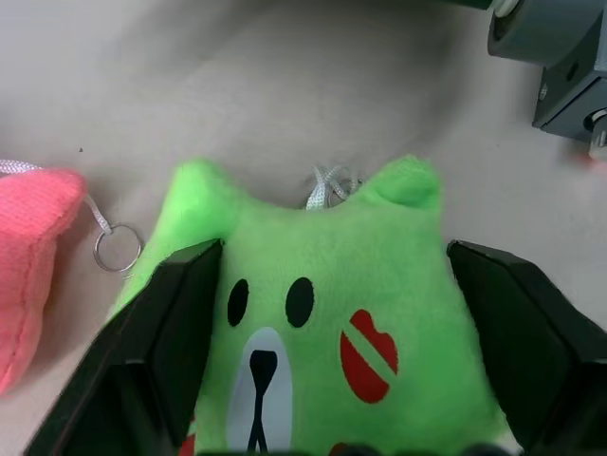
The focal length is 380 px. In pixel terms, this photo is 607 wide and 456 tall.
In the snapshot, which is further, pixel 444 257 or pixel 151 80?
pixel 151 80

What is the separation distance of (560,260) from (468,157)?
0.147 feet

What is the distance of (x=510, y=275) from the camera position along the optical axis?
7.6 cm

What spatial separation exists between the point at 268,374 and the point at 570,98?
0.390 feet

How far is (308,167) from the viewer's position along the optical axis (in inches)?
5.18

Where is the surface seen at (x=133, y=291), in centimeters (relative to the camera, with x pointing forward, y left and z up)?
(9.7, 4.4, -1.6)

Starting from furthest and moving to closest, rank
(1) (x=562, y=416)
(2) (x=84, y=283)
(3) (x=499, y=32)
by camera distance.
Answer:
(2) (x=84, y=283) → (3) (x=499, y=32) → (1) (x=562, y=416)

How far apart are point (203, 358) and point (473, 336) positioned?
0.060 meters

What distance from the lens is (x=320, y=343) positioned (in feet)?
0.253

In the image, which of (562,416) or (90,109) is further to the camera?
(90,109)

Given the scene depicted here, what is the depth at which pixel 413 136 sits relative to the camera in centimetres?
13.2

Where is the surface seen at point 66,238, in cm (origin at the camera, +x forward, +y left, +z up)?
(12.8, 8.1, -0.3)

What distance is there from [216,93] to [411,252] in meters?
0.097

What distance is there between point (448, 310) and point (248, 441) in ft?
0.163

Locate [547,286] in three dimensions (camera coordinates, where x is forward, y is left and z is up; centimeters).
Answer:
(7.2, -4.8, -1.1)

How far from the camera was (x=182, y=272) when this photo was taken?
0.078 metres

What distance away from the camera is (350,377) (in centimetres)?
7.4

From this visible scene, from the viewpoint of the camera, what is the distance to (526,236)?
12.2 centimetres

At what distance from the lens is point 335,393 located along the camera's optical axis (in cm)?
7.4

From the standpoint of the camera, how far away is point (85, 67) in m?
0.147

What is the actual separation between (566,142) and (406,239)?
0.282ft

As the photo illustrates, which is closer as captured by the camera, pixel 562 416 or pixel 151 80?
pixel 562 416

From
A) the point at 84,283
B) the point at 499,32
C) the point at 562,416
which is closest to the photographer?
the point at 562,416
